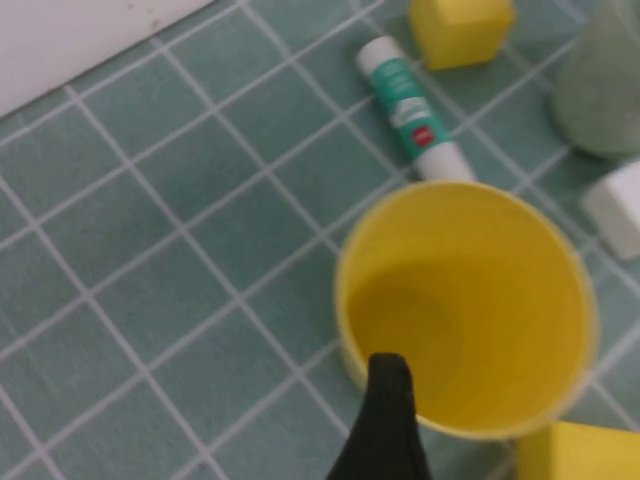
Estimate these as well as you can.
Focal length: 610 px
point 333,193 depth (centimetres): 30.4
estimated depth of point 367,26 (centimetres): 34.5
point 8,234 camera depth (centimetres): 28.1
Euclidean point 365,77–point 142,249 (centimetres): 15.0
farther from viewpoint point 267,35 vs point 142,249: point 267,35
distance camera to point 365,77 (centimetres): 33.2
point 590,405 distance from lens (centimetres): 26.7
